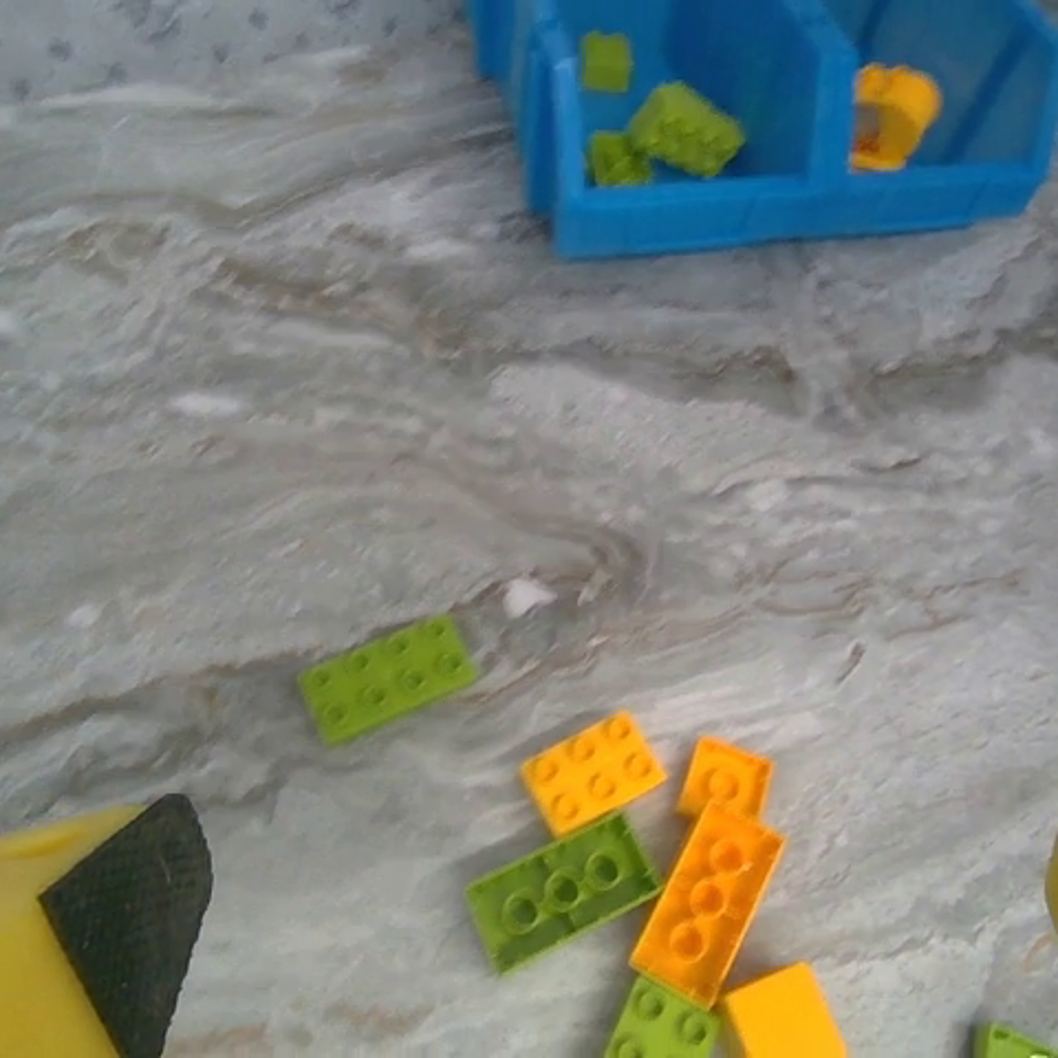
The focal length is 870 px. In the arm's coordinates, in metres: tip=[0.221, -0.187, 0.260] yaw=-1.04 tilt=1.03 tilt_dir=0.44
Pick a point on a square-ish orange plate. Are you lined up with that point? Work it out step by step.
Square-ish orange plate: at (591, 768)
Where the gripper would land, going straight down: (509, 1016)
Error right in the picture ≈ 0.025 m
Error up in the picture ≈ 0.083 m
Picture right, in the arm's axes = (cos(yaw), sin(yaw)) = (cos(-1.04), sin(-1.04)) = (0.506, -0.862)
Picture up, in the arm's axes = (-sin(yaw), cos(yaw)) = (0.862, 0.506)
Move = error right × picture right + error up × picture up = 0.025 × (0.506, -0.862) + 0.083 × (0.862, 0.506) = (0.084, 0.020) m
Target = tip + move = (0.221, -0.187) + (0.084, 0.020) = (0.305, -0.167) m
Distance to move = √(0.084² + 0.020²) = 0.086 m
Lined up (within 0.02 m)? 0.086 ≥ 0.02, so no
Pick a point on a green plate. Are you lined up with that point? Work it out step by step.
Green plate: at (391, 677)
Where the gripper would land, going straight down: (509, 1016)
Error right in the picture ≈ -0.054 m
Error up in the picture ≈ 0.117 m
Picture right, in the arm's axes = (cos(yaw), sin(yaw)) = (cos(-1.04), sin(-1.04)) = (0.506, -0.862)
Picture up, in the arm's axes = (-sin(yaw), cos(yaw)) = (0.862, 0.506)
Move = error right × picture right + error up × picture up = -0.054 × (0.506, -0.862) + 0.117 × (0.862, 0.506) = (0.074, 0.106) m
Target = tip + move = (0.221, -0.187) + (0.074, 0.106) = (0.295, -0.081) m
Distance to move = √(0.074² + 0.106²) = 0.129 m
Lined up (within 0.02 m)? 0.129 ≥ 0.02, so no
